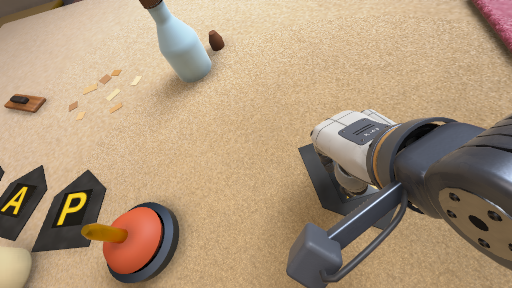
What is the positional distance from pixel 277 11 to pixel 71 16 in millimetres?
963

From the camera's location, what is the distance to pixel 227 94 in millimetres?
495

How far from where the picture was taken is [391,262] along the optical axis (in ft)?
0.91

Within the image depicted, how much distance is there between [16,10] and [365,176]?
12.178ft

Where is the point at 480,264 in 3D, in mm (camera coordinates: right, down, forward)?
(260, 139, 256)

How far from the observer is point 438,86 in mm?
378

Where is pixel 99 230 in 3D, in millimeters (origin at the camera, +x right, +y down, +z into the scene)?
(-199, 110, 282)

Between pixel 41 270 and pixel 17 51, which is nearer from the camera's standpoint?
pixel 41 270

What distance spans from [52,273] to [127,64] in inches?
21.25

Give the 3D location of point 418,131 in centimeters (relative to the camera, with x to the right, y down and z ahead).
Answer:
(10.8, -0.8, 14.7)

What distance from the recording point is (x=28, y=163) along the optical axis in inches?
21.67

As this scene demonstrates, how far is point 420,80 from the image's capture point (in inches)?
15.44

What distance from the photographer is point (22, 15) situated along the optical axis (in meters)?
2.12

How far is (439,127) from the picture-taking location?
0.470ft

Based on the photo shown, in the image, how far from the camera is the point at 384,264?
0.28m

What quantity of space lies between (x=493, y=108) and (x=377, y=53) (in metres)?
0.20

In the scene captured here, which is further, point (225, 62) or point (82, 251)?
point (225, 62)

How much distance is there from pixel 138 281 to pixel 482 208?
39.3 cm

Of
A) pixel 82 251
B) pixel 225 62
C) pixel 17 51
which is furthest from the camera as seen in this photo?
pixel 17 51

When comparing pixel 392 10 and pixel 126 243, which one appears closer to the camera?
pixel 126 243

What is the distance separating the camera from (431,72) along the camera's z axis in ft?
1.29

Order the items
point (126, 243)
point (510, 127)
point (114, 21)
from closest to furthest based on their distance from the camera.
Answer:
point (510, 127)
point (126, 243)
point (114, 21)

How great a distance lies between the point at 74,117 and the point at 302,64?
610 mm
